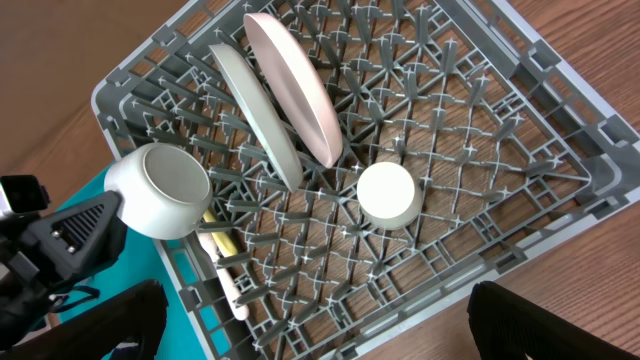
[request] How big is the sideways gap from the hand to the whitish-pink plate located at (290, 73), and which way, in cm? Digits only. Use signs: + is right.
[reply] -2.4
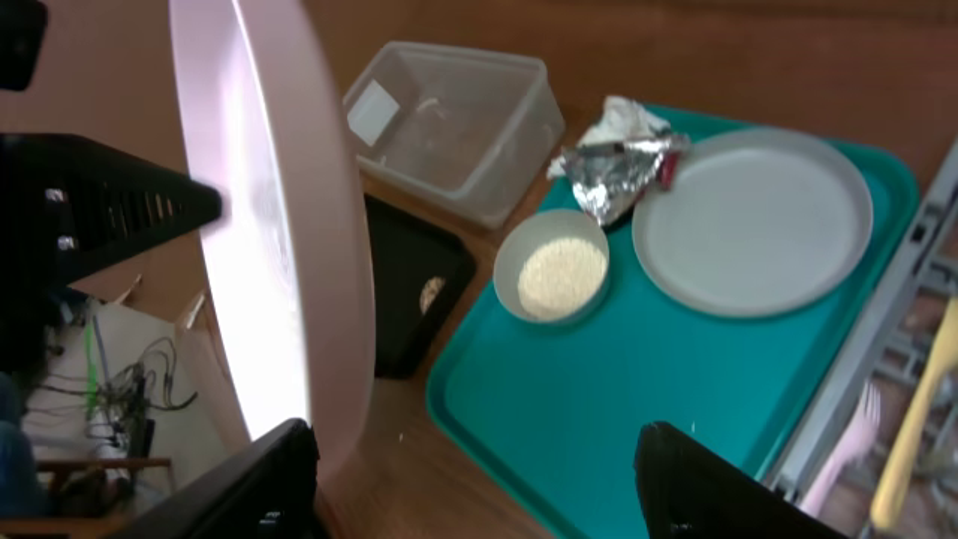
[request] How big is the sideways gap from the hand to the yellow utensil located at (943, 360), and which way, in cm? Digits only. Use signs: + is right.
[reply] 29.6
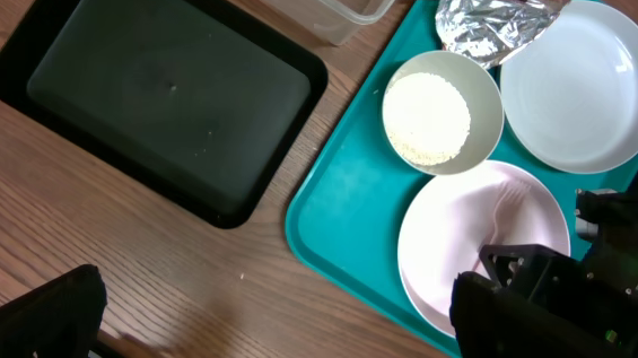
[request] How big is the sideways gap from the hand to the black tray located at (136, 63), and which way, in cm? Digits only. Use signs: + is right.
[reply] -14.5
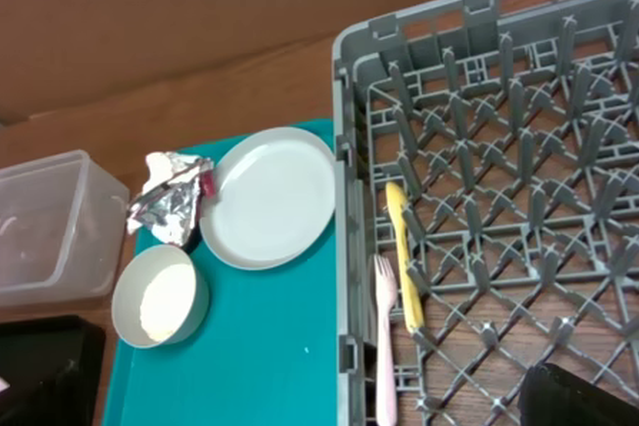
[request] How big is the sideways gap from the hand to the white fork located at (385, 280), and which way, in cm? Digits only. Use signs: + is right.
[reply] 7.6
